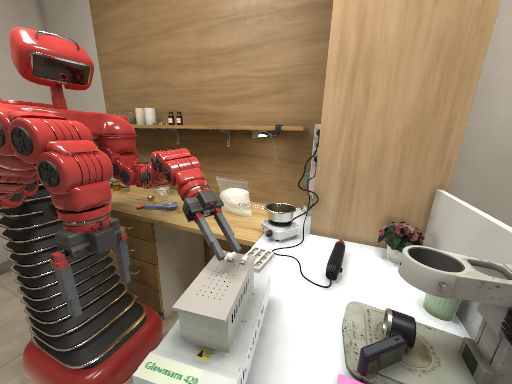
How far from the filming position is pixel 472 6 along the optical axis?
0.62m

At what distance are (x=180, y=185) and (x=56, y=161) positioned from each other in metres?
0.22

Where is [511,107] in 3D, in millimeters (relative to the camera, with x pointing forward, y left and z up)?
(875, -1069, 354)

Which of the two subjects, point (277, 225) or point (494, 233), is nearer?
point (494, 233)

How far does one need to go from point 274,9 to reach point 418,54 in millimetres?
797

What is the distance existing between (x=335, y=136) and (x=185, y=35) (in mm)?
1201

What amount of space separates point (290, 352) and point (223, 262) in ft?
0.77

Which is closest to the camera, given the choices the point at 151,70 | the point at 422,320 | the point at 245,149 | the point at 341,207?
the point at 422,320

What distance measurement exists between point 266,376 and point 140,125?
1.55m

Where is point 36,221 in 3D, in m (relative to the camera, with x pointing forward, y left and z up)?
(0.814, 0.855, -0.115)

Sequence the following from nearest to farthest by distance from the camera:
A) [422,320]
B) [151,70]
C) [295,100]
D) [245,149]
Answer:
[422,320] → [295,100] → [245,149] → [151,70]

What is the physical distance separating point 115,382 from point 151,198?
3.026 feet

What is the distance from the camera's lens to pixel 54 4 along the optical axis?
5.648ft

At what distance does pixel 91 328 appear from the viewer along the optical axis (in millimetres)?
948

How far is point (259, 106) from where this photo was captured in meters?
1.26

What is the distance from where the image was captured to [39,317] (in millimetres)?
887

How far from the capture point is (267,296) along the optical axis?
0.55 meters

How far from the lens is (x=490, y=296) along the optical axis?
1.086 ft

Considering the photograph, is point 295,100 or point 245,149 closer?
point 295,100

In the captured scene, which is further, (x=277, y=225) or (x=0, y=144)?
(x=277, y=225)

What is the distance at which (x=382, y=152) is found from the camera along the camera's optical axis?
0.80 metres

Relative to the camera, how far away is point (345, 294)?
0.61 meters

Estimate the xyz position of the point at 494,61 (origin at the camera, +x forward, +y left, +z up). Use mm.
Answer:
(862, -984, 538)
